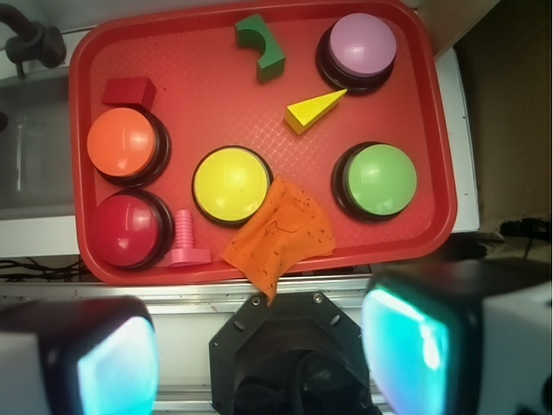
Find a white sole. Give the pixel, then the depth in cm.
This photo doesn't show any white sole.

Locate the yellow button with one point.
x=229, y=183

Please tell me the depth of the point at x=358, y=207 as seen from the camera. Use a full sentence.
The scene depth at the point at x=358, y=207 is 28.8 centimetres.

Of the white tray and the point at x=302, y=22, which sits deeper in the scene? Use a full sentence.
I can't see the white tray here.

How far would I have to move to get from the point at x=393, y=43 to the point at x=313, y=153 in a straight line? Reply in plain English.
Straight-line distance, the point at x=393, y=43 to the point at x=313, y=153: 14.4 centimetres.

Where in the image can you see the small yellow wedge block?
x=314, y=110

